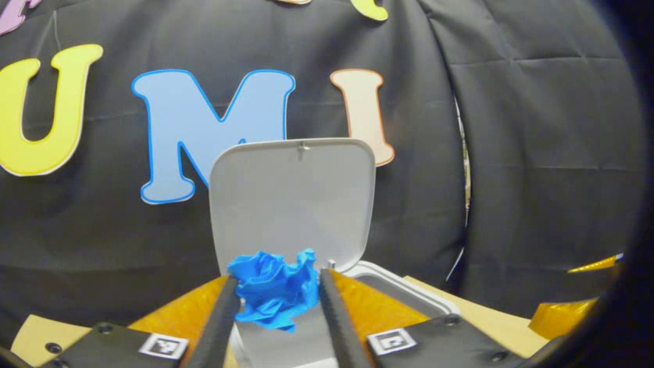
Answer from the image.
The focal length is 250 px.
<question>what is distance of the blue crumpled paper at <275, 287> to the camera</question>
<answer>12.9 centimetres</answer>
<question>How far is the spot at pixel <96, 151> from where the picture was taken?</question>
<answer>35.5 centimetres</answer>
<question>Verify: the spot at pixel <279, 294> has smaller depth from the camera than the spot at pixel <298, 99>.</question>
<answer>yes</answer>
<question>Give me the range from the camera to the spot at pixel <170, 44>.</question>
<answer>41.5 centimetres</answer>
